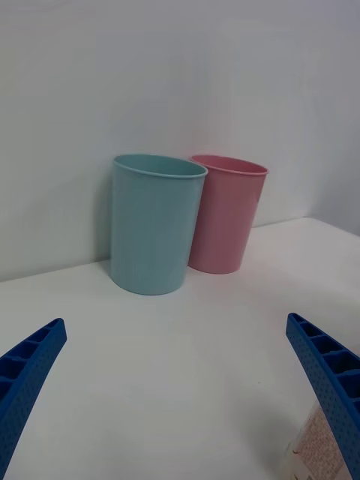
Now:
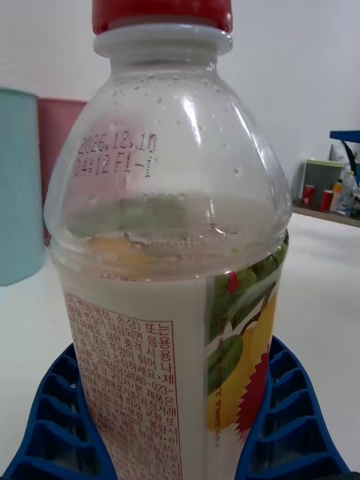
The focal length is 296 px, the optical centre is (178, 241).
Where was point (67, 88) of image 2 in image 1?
[211, 143]
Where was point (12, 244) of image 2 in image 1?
[176, 268]
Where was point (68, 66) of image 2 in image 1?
[216, 127]
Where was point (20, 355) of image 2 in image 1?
[192, 348]
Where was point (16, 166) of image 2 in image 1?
[189, 220]
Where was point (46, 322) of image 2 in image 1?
[200, 327]
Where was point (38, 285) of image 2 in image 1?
[187, 296]
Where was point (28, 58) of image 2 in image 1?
[192, 126]
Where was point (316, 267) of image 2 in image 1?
out of view
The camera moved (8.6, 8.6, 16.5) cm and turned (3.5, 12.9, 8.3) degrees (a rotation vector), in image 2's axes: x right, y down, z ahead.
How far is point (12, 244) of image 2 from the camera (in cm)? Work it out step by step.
In image 1: (176, 268)
Lens distortion: small
With the camera's turn undone = (176, 268) rotated by (-3.5, -12.9, -8.3) degrees = (114, 292)
Parallax in x = 114 − 12 = 102 px
Pixels from centre = 114 − 178 = -64 px
Depth = (focal length × move right − pixels from centre × move ahead) / parallax = (296 × 8.6 − (-64) × 16.5) / 102 = (2545.6 − (-1056)) / 102 = 3601.6 / 102 = 35.3 cm
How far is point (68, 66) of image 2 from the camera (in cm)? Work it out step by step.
In image 1: (216, 127)
Lens distortion: small
With the camera's turn undone = (216, 127) rotated by (-3.5, -12.9, -8.3) degrees = (134, 148)
Parallax in y = 148 − 66 = 82 px
Pixels from centre = 148 − 241 = -93 px
Depth = (focal length × move down − pixels from centre × move ahead) / parallax = (296 × 8.6 − (-93) × 16.5) / 82 = (2545.6 − (-1534.5)) / 82 = 4080.1 / 82 = 49.8 cm
